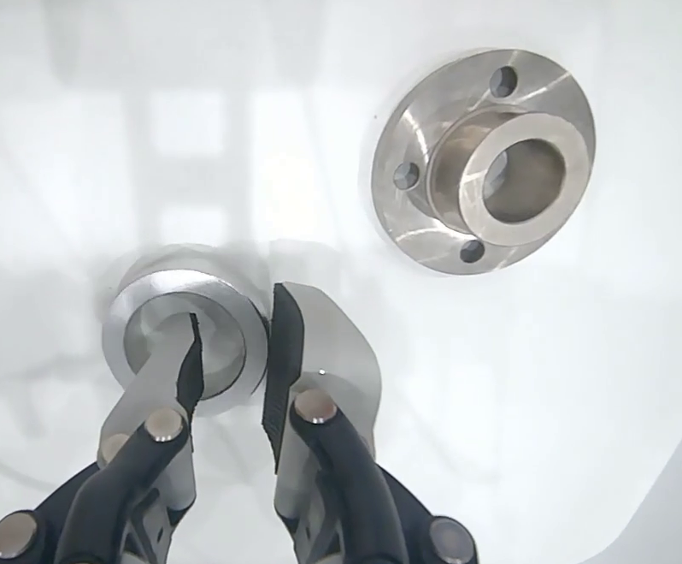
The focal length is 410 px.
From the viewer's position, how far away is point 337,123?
0.11 m

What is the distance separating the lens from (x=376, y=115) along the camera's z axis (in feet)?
0.38

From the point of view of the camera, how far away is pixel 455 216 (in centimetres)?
10.9

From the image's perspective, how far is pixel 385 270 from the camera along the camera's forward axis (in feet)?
0.44

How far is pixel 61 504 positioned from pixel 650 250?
17.4 centimetres

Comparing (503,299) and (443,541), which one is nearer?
(443,541)

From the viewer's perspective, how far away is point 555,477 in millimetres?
184

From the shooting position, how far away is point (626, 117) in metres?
0.13

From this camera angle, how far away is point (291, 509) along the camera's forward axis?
0.08 m

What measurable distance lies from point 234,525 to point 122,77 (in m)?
0.17

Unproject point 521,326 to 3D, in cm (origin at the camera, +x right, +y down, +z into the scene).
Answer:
(5.8, 1.6, 15.0)

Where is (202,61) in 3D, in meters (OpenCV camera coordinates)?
(-0.035, -0.056, 0.102)

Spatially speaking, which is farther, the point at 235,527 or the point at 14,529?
the point at 235,527

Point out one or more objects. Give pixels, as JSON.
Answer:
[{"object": "silver metal ring", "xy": [141, 310]}]

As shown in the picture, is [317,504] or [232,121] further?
[232,121]

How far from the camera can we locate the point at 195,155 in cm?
11.0

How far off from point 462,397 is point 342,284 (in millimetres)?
64

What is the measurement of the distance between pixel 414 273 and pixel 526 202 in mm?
37
